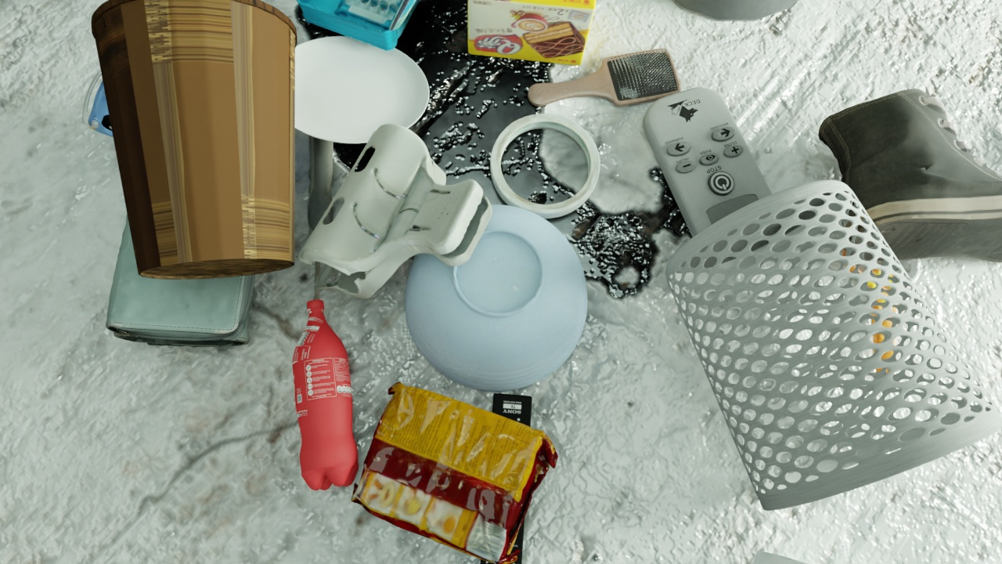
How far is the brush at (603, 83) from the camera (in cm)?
63.4
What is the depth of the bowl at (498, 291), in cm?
54.8
